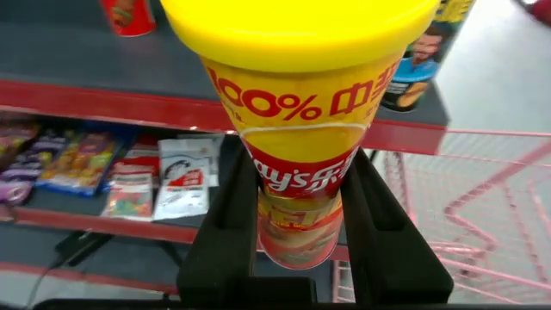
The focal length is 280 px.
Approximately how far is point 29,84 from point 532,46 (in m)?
3.240

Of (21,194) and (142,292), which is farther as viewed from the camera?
(142,292)

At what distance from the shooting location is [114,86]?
1.192ft

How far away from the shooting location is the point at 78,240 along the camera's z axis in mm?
1029

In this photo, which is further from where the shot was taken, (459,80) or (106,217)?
(459,80)

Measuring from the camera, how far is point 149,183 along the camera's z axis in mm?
720

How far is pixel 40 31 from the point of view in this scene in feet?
1.502

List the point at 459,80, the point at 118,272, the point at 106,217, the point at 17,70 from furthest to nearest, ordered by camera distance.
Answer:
the point at 459,80, the point at 118,272, the point at 106,217, the point at 17,70

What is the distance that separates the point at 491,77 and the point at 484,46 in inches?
14.98

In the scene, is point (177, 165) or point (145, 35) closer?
point (145, 35)

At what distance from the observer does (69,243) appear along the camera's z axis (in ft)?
3.361

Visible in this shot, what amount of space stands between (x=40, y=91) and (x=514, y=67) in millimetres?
2870

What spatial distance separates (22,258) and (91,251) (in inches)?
9.76

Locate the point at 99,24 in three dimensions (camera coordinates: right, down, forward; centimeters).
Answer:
(-29.5, -22.6, 47.8)

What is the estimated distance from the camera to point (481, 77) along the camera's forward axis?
6.785ft

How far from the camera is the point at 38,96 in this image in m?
0.372

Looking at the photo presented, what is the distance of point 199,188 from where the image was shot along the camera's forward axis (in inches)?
28.32

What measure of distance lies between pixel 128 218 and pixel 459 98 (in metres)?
2.145

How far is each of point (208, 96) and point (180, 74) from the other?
0.066m

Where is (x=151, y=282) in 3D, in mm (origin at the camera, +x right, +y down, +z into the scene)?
(-427, 444, 991)

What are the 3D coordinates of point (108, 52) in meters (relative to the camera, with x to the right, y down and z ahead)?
(-0.245, -0.155, 0.418)

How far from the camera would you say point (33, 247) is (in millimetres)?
1052

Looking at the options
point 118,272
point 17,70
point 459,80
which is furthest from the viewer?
point 459,80
